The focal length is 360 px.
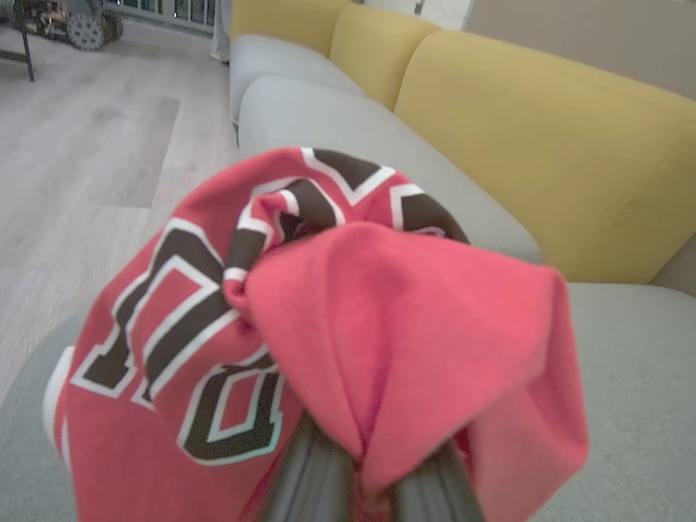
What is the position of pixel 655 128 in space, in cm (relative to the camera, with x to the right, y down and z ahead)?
(56.3, -24.2, 61.7)

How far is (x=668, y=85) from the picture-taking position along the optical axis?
80.5 centimetres

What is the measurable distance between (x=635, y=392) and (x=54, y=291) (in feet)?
3.390

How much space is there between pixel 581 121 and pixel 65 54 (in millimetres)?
2726

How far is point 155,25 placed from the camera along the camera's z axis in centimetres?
282.5

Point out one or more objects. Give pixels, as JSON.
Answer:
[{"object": "jersey", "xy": [312, 311]}]

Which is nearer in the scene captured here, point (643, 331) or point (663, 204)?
point (643, 331)

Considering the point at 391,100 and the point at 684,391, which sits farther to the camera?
the point at 391,100

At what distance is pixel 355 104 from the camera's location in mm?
1281

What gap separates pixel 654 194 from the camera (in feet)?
2.074

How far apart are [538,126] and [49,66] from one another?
7.815ft

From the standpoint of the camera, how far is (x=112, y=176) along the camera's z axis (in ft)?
3.932

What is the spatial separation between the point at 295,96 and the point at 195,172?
479mm

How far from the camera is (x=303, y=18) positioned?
7.367ft

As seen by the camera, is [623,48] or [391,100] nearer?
[623,48]

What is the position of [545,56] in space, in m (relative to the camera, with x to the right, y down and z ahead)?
(0.529, -0.549, 0.927)

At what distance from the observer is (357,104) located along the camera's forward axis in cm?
128.8

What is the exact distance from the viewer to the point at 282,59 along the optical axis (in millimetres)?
1665
